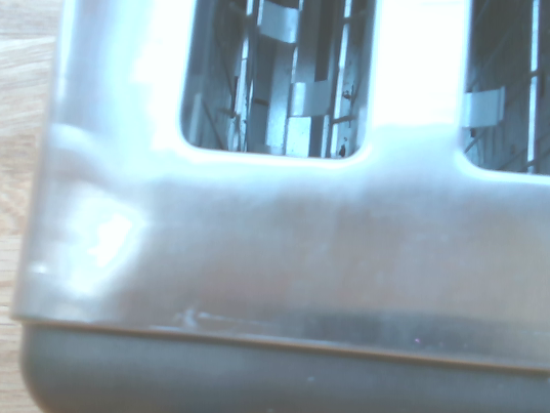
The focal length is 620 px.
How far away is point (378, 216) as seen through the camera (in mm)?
120

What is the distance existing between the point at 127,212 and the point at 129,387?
0.114ft

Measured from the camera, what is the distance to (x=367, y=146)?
0.402ft

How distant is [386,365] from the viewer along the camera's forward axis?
11.8cm

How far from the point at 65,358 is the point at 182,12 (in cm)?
7.4

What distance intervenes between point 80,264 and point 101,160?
0.021m

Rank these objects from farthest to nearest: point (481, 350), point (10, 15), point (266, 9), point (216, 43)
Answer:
point (10, 15)
point (266, 9)
point (216, 43)
point (481, 350)

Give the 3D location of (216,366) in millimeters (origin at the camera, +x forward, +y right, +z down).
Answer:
(119, -11, 31)

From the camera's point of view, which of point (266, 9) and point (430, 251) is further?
point (266, 9)

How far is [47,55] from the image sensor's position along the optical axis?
0.317m

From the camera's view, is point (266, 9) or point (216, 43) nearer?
point (216, 43)

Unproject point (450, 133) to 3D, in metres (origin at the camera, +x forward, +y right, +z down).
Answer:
(0.123, 0.034, -0.014)

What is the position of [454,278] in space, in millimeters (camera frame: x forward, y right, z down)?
(118, 34, 14)

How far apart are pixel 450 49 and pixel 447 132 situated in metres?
0.017

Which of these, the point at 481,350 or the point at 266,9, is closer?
the point at 481,350

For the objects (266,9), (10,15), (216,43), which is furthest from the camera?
(10,15)

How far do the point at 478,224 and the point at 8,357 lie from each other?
248 mm

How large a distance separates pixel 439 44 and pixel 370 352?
0.204ft

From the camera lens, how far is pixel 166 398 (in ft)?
0.399

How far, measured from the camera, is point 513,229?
0.120 m

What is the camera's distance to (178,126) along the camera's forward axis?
125mm

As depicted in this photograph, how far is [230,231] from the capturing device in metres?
0.120

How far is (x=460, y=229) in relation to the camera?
0.120 m
